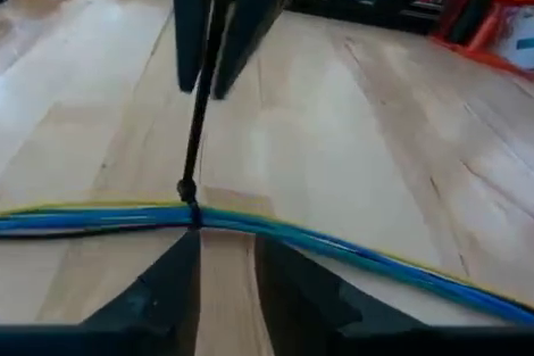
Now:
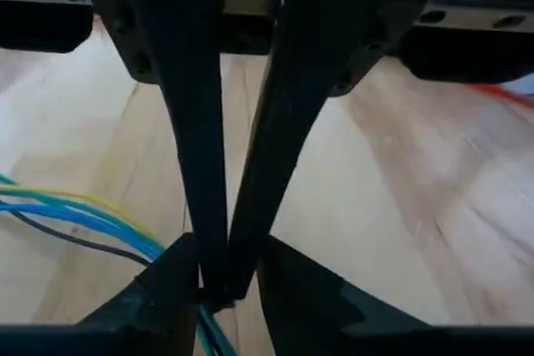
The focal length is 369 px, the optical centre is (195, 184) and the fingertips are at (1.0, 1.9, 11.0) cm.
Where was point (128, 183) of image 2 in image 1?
[147, 134]
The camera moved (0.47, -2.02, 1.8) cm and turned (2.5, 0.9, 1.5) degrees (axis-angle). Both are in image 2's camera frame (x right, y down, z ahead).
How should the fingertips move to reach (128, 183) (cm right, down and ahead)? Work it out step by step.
Same point in image 1: (147, 134)
Lens distortion: small
With the camera's turn undone = (147, 134) rotated by (-2.5, -0.9, -1.5) degrees = (140, 152)
Shift in y = 152 - 183 = -31 px
Pixels from centre = 152 - 184 = -32 px
Depth = (focal length · move down - pixels from centre · move ahead) / shift = (369 · (-2.02) - (-32) · 1.8) / (-31) = (-745.38 - (-57.6)) / (-31) = -687.78 / (-31) = 22.2 cm
Right of the camera = (x - centre x) · depth / focal length = (128 - 195) · 22.2 / 369 = -4.0 cm
Down from the camera = (y - centre y) · depth / focal length = (183 - 184) · 22.2 / 369 = -0.1 cm
Offset = (right, down, depth) - fingertips = (-4.0, -0.1, 22.2) - (1.0, 1.9, 11.0) = (-5.0, -2.0, 11.2) cm
Would closing now pinch that exact spot? no
